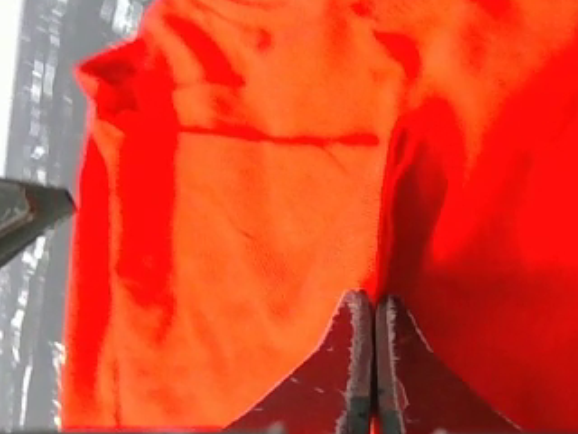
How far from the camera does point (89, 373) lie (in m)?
0.311

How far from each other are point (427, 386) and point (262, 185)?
0.427 feet

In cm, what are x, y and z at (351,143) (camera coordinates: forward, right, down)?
(18.4, 1.7, -1.9)

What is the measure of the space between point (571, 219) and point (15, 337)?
49.1 centimetres

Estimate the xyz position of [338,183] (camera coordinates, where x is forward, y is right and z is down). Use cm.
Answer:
(18.6, 1.3, -0.9)

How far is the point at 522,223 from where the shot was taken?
5.08 inches

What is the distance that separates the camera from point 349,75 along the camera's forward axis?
0.186 metres

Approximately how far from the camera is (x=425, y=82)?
0.151 m

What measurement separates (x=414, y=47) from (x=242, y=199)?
82 mm

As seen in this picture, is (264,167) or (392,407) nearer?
(392,407)

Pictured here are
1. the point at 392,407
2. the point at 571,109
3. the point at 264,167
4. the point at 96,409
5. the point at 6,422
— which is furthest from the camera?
the point at 6,422

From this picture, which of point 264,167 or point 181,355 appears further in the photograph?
point 181,355

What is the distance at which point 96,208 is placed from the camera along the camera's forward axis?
310 millimetres

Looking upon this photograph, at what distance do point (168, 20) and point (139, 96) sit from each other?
33 millimetres

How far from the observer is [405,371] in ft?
0.325

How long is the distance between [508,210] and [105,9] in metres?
0.320

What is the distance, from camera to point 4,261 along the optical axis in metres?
0.345

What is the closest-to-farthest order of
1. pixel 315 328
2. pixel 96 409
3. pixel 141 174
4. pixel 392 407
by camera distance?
pixel 392 407 → pixel 315 328 → pixel 141 174 → pixel 96 409

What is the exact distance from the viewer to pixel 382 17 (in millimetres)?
176

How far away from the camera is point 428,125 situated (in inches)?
5.78

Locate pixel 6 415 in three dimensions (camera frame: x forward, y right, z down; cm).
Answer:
(54.8, -20.5, 14.5)

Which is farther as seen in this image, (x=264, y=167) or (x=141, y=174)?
(x=141, y=174)
